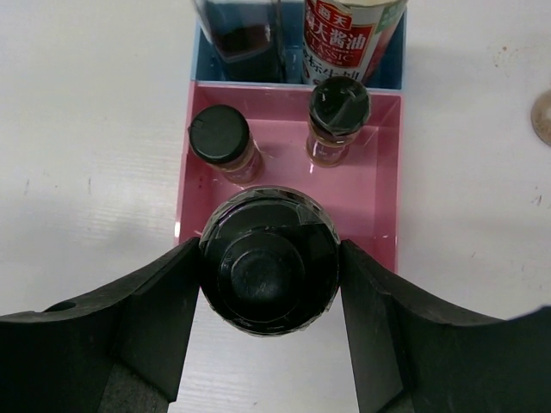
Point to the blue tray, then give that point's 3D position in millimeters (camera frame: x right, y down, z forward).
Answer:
(200, 64), at (-66, -111, 268)

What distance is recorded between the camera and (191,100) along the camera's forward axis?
10.26 inches

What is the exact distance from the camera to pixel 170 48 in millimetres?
346

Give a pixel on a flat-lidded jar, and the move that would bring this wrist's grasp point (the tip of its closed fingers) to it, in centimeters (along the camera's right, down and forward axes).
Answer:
[219,138], offset (-3.6, -6.2, 7.3)

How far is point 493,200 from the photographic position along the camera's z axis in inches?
12.56

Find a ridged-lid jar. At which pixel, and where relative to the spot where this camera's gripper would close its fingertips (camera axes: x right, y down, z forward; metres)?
(337, 111), offset (0.042, -0.079, 0.071)

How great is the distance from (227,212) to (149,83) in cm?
27.1

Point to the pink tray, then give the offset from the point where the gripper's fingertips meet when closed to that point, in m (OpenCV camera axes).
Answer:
[383, 216], offset (0.091, -0.009, 0.136)

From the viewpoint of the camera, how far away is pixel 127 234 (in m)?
0.327

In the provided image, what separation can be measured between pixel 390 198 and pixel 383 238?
36 mm

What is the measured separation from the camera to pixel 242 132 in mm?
223

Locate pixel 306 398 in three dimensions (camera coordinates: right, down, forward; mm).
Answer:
(21, 178, 307)

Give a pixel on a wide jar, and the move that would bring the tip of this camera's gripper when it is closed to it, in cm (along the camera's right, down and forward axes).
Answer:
(269,274), offset (0.1, 0.4, -3.6)

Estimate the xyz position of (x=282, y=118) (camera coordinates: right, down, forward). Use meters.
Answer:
(0.000, -0.082, 0.325)

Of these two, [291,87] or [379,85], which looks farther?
[379,85]

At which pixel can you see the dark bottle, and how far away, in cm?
[245,26], 22.2 cm

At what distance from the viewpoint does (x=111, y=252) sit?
326 mm

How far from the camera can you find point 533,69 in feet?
1.085

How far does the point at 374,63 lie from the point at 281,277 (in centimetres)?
19.6

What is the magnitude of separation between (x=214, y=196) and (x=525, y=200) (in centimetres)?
29.7

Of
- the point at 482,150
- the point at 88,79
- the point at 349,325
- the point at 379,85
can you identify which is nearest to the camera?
the point at 349,325

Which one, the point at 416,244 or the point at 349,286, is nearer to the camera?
the point at 349,286

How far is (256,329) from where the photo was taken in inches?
4.83
